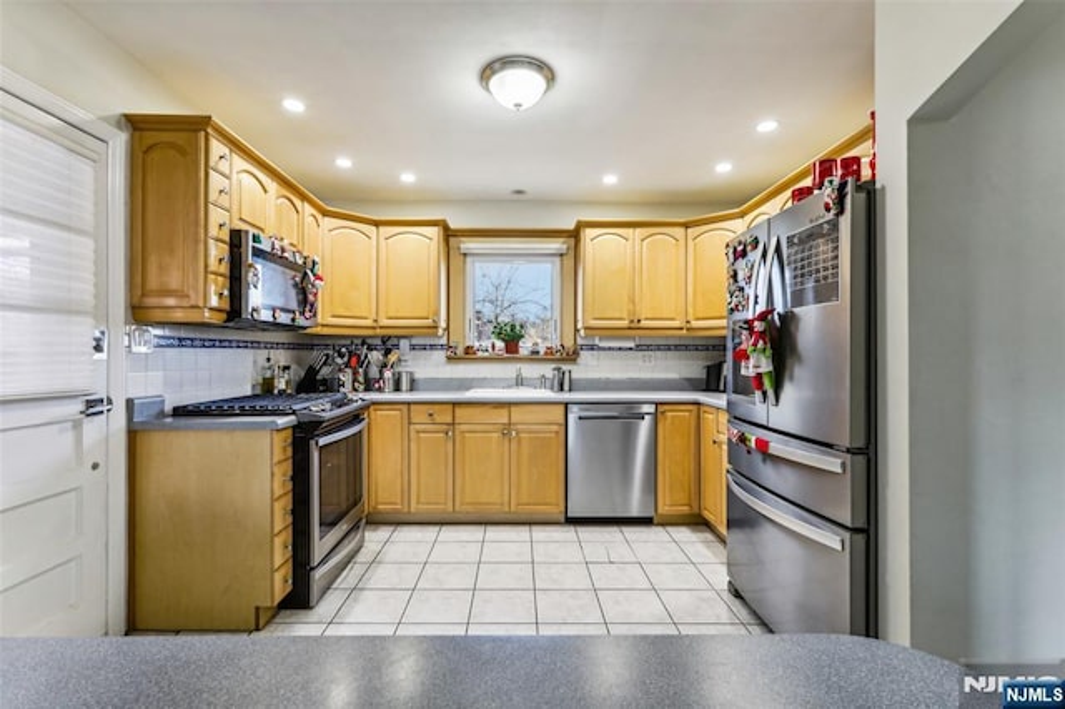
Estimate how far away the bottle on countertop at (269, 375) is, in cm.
337.3
